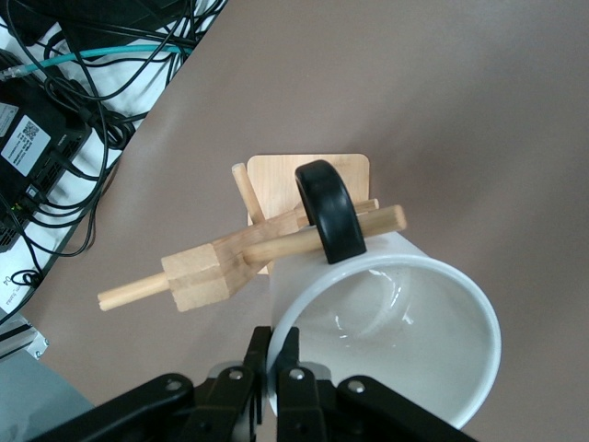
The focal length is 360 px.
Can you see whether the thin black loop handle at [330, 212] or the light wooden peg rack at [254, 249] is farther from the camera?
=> The light wooden peg rack.
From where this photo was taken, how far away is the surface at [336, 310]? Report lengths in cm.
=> 22.6 cm.
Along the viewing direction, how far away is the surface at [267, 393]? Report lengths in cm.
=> 13.8 cm.
